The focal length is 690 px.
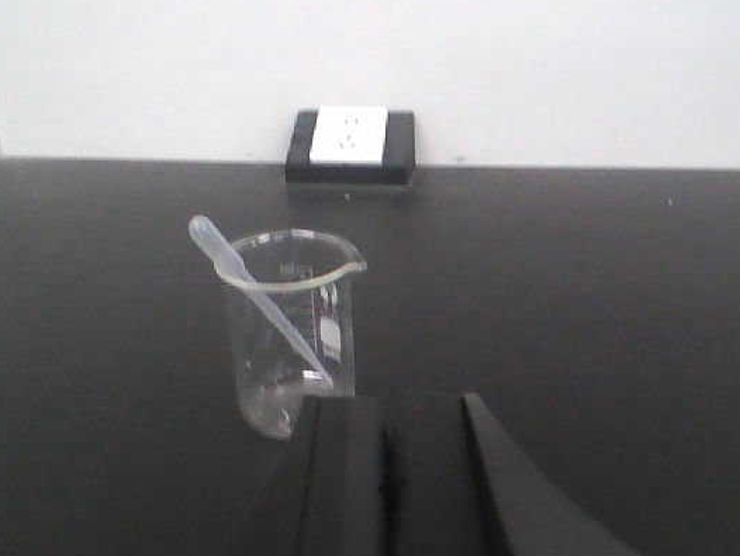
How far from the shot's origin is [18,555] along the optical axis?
312 mm

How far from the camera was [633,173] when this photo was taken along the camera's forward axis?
0.78 metres

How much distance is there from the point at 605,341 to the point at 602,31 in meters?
0.44

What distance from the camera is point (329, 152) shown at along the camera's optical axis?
2.586ft

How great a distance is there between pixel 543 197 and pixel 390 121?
8.04 inches

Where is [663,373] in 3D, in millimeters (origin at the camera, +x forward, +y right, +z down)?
(417, 177, 58)

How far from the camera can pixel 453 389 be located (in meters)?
0.41

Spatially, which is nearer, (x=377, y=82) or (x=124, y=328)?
(x=124, y=328)

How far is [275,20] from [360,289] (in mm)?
418

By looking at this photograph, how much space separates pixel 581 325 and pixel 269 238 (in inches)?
8.75

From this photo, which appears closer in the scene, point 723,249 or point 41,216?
point 723,249

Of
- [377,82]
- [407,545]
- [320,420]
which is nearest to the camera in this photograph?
[407,545]

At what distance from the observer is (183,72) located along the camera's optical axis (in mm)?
847

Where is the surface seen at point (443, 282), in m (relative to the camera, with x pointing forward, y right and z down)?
(0.546, 0.058, 0.003)

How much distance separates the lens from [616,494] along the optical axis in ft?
1.07

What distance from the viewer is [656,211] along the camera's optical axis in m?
0.67

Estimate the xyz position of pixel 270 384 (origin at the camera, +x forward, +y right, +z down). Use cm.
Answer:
(36.7, -5.2, 5.6)

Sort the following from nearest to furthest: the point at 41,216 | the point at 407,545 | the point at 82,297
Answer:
the point at 407,545
the point at 82,297
the point at 41,216

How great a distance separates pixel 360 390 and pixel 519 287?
17.9 cm

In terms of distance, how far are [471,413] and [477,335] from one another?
14.32 inches

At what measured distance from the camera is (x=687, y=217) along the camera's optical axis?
2.153 feet

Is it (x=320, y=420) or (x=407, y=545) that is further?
(x=320, y=420)

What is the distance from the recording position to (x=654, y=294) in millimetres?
512
